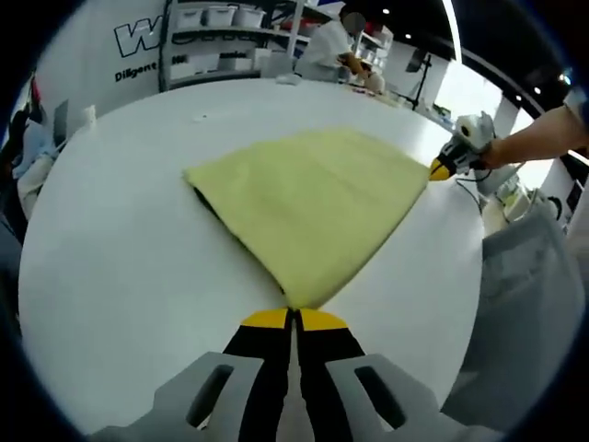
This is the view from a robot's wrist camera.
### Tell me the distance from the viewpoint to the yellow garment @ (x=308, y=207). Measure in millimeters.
approximately 199 mm

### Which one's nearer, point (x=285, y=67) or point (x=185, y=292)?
point (x=185, y=292)

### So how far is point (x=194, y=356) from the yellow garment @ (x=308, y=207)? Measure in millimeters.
approximately 169 mm

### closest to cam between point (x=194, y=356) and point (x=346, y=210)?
point (x=194, y=356)

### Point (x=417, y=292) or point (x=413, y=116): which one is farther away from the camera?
point (x=413, y=116)

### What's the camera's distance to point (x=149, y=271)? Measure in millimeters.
approximately 126 mm

